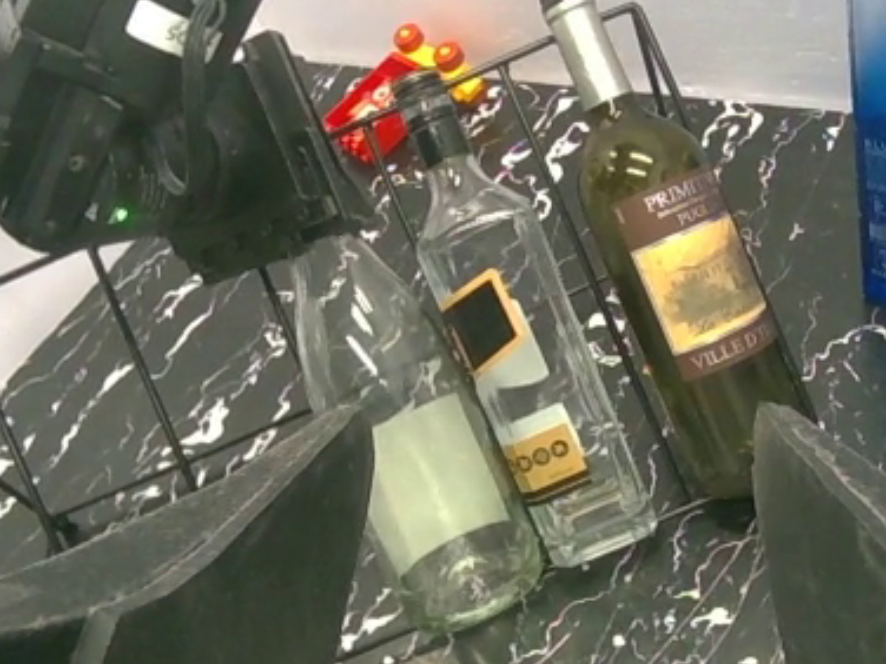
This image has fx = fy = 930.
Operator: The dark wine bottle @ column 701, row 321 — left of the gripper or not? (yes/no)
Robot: No
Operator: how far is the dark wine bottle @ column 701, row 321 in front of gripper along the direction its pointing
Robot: 224 millimeters
